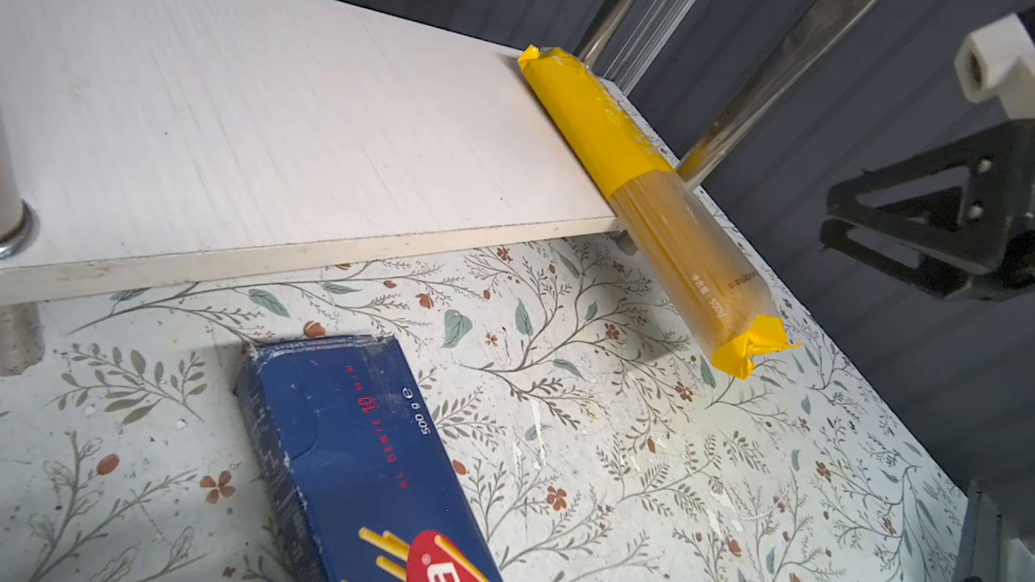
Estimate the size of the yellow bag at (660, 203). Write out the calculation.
Actual span ≈ 28.4 cm
Edges: (560, 50), (759, 355)
Span in the image = sqrt((759 - 560)^2 + (355 - 50)^2) = 364 px
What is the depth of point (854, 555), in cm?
39.9
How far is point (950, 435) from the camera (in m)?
0.613
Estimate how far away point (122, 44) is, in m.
0.217
